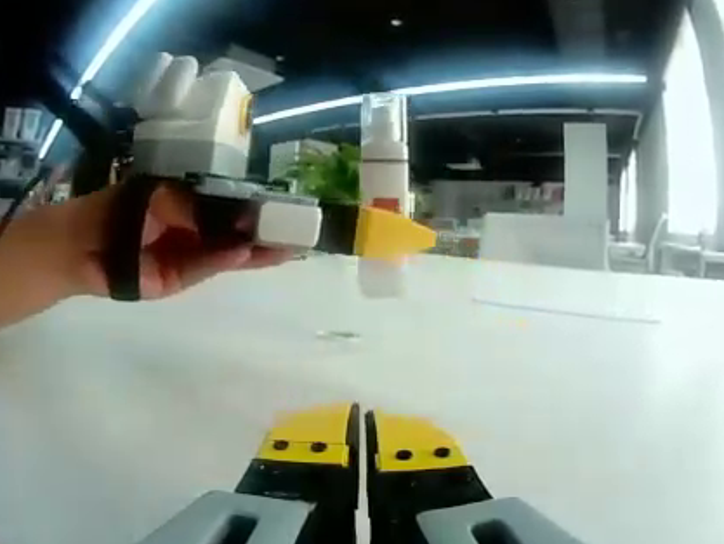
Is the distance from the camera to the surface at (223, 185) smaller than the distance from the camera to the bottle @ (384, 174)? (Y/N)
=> Y
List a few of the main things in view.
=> hand, grippers, bottle, plant, white table
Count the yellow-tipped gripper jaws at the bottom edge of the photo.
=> There are two yellow-tipped jaws.
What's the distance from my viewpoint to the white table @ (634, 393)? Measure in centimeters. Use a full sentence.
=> The estimated depth of the white table @ (634, 393) from the camera is 20.9 centimetres.
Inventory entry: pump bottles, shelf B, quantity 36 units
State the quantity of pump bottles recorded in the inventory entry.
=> 36 units
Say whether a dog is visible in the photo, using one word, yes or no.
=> No
